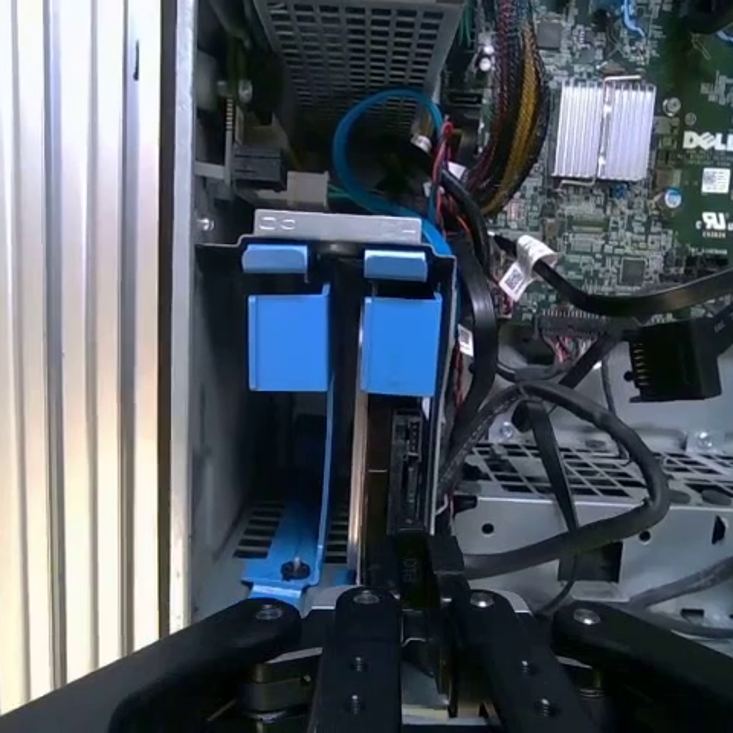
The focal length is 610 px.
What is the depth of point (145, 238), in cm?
31.1
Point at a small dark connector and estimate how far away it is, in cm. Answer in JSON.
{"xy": [674, 355], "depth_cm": 10.5}
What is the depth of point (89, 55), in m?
0.300
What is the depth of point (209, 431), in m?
0.190
